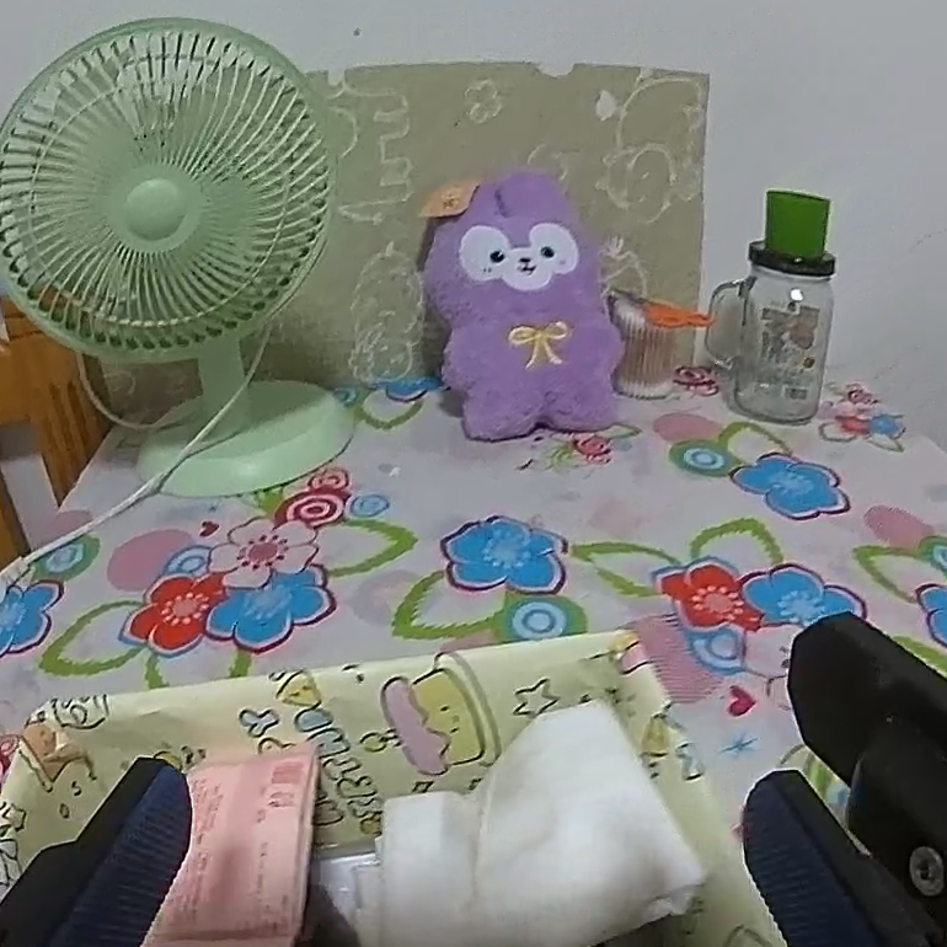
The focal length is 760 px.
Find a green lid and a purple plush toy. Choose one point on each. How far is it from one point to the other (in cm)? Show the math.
Green lid: at (798, 220), depth ≈ 49.7 cm
Purple plush toy: at (512, 269), depth ≈ 53.7 cm
Difference across the image ≈ 22.4 cm
Depth difference = 53.7 − 49.7 = 4.0 cm
Straight-line distance = √(difference across the image² + depth difference²) = √(22.4² + 4.0²) = 22.8 cm
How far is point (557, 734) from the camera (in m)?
0.213
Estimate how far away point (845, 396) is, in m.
0.627
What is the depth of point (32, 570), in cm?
45.2
